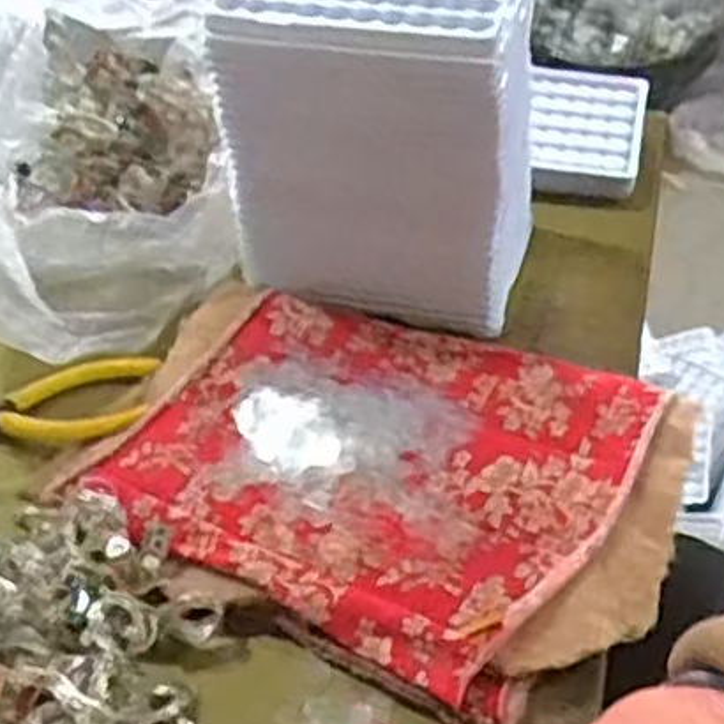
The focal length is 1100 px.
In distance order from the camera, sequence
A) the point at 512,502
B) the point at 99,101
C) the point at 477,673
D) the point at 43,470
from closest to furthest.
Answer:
the point at 477,673 → the point at 512,502 → the point at 43,470 → the point at 99,101

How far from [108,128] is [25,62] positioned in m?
0.113

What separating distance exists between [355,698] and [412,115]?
23.4 centimetres

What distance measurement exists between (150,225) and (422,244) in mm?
126

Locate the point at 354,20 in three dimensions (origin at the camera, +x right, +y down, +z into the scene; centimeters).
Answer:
(-0.3, -13.5, 44.5)

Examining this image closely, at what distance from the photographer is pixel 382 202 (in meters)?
0.493

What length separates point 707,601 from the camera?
517 millimetres

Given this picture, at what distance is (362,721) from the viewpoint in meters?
0.389

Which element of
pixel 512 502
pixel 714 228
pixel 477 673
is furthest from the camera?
pixel 714 228

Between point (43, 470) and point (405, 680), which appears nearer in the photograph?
point (405, 680)

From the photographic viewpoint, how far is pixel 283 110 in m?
0.472

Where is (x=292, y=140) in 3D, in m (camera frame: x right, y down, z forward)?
(-0.030, -0.095, 0.481)

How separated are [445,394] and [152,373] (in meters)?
0.132

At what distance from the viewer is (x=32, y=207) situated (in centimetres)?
52.5

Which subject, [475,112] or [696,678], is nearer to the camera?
[696,678]

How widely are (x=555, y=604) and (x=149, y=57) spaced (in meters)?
0.410

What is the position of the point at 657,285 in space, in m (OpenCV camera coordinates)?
(0.409, -0.106, 1.505)

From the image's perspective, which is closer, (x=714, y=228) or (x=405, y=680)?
(x=405, y=680)

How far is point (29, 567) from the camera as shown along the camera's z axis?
0.407 metres

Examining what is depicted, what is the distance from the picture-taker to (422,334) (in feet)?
1.649

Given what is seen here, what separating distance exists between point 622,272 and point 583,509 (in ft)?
0.554

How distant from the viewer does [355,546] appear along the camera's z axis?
420mm

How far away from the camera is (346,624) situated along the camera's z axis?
1.304 ft
